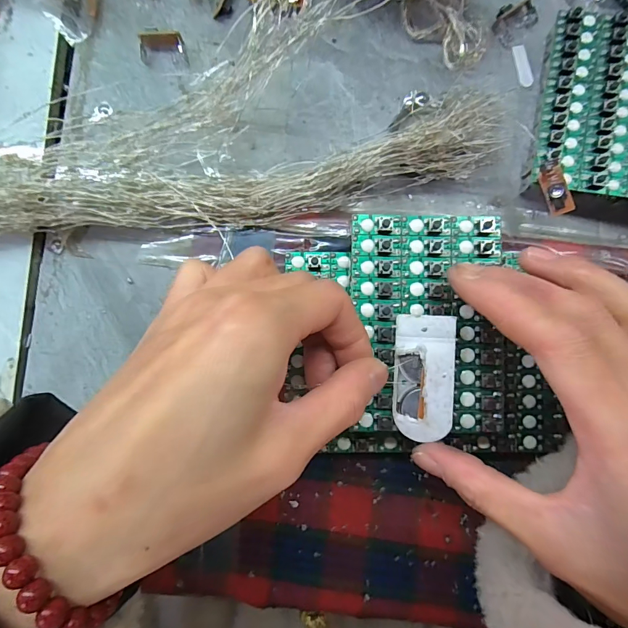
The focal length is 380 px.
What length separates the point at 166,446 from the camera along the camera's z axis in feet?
0.309

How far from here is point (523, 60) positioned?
206mm

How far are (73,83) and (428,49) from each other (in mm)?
192

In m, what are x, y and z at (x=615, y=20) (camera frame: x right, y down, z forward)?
(0.150, -0.146, 0.189)

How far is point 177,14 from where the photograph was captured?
0.672 ft

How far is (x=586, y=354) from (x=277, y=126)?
0.177m

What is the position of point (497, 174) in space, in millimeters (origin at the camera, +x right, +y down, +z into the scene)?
(99, -75, 203)

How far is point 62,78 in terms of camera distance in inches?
7.91

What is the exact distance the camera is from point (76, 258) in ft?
0.647

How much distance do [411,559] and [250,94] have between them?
0.256 m

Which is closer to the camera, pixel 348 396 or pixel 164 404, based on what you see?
pixel 164 404

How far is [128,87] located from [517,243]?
0.726 feet

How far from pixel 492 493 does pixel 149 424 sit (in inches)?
4.70

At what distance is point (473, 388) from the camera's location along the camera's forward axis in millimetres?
164

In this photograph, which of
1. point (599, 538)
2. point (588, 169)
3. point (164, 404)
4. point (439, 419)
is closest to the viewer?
point (164, 404)

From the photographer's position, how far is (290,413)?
114 mm

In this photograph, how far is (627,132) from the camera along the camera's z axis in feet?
0.606

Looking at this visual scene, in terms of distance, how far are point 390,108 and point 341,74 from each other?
3.2 centimetres

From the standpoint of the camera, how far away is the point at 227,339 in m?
0.101

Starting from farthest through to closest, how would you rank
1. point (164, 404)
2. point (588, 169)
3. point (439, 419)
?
1. point (588, 169)
2. point (439, 419)
3. point (164, 404)

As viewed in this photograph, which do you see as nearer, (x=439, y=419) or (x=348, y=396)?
(x=348, y=396)

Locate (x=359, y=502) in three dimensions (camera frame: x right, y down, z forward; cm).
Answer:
(2.3, 9.5, 19.1)
